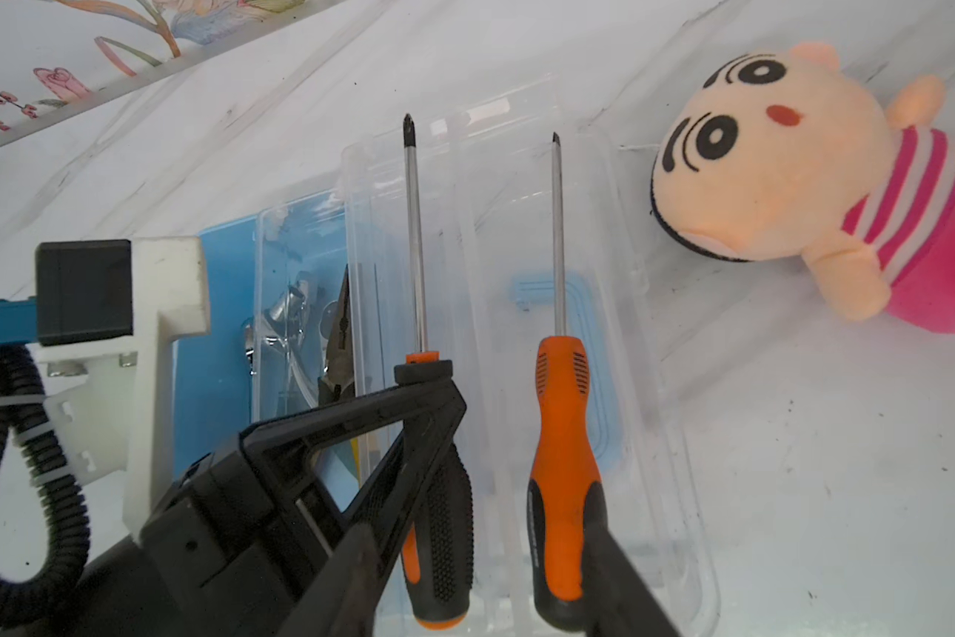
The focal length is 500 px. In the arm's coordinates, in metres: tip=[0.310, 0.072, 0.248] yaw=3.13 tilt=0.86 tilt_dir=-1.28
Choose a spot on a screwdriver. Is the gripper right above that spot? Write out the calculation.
Screwdriver: pixel (563, 492)
Spot straight below the gripper: (557, 512)
Gap right in the image ≈ 0.002 m
Gap up in the image ≈ 0.006 m
Image right, in the arm's axes = (cos(yaw), sin(yaw)) = (cos(3.13), sin(3.13)) = (-1.000, 0.012)
Image up, in the arm's axes = (-sin(yaw), cos(yaw)) = (-0.012, -1.000)
Move = gap right × image right + gap up × image up = 0.002 × (-1.000, 0.012) + 0.006 × (-0.012, -1.000) = (-0.002, -0.006) m
Target = tip + move = (0.310, 0.072) + (-0.002, -0.006) = (0.308, 0.066) m
Length of the move = √((-0.002)² + (-0.006)²) = 0.006 m
Lined up (within 0.02 m)? 0.006 < 0.02, so yes
